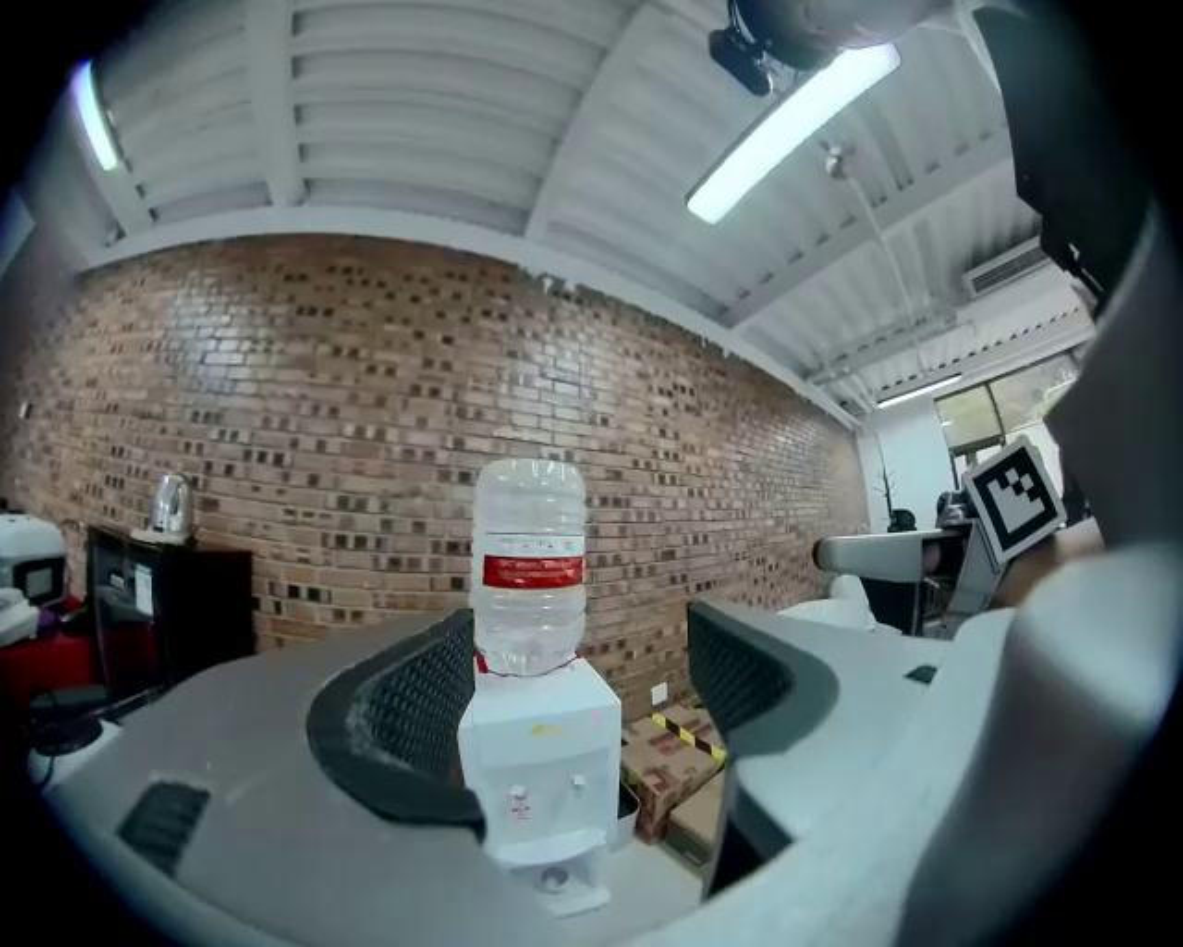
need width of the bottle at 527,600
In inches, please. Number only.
8.0

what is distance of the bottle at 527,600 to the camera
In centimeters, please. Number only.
46.1

